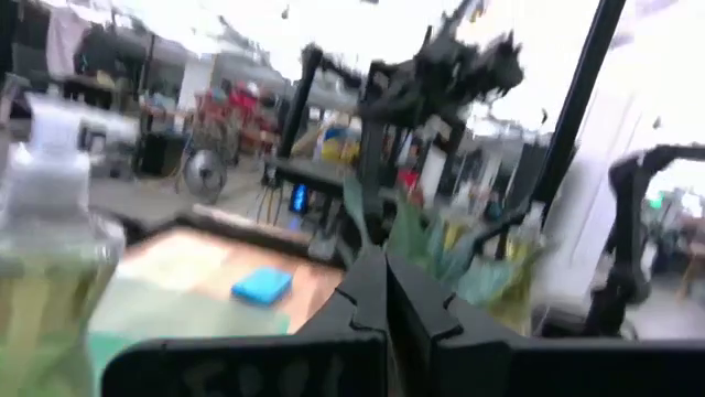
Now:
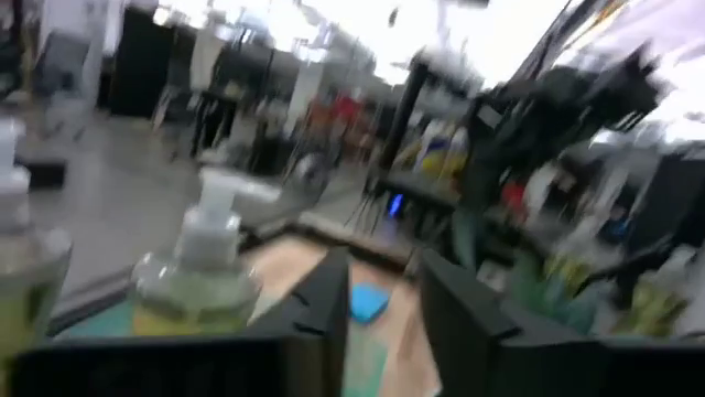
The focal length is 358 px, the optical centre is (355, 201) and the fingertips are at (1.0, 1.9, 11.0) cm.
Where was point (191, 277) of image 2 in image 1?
[29, 227]
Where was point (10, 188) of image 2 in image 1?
out of view
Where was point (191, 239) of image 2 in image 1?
[24, 183]
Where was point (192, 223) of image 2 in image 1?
[25, 165]
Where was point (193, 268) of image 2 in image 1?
[32, 217]
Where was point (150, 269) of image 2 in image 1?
out of view
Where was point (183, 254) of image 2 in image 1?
[13, 199]
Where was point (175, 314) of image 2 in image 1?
[13, 271]
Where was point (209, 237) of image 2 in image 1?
[49, 177]
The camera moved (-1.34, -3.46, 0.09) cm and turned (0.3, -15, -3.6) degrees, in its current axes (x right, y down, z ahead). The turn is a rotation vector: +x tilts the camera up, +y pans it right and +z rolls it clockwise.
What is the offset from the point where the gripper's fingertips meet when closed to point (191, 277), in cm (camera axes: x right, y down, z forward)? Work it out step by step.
Match in image 1: (29, 227)
Lens distortion: small
Without the rotation = (29, 227) rotated by (-0.3, 15, 3.6) degrees = (169, 210)
Parallax in y = 210 - 277 = -67 px
Pixels from centre = 210 - 201 = 9 px
Depth = (focal length * move down - pixels from centre * move ahead) / parallax = (358 * (-3.46) - 9 * 0.09) / (-67) = (-1238.68 - 0.81) / (-67) = -1239.49 / (-67) = 18.5 cm
Right of the camera = (x - centre x) * depth / focal length = (191 - 355) * 18.5 / 358 = -8.5 cm
Down from the camera = (y - centre y) * depth / focal length = (277 - 201) * 18.5 / 358 = 3.9 cm
Offset = (right, down, depth) - fingertips = (-8.5, 3.9, 18.5) - (1.0, 1.9, 11.0) = (-9.5, 2.0, 7.5) cm
Between the fingers? no
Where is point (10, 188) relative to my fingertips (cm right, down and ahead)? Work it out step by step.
Match in image 1: out of view, so can't triangulate
Depth by eye: about 15.2 cm
Right of the camera: about -14.9 cm
Down from the camera: about -0.6 cm
Offset = (right, down, depth) - fingertips = (-14.9, -0.6, 15.2) - (1.0, 1.9, 11.0) = (-15.9, -2.5, 4.2) cm
Between the fingers? no
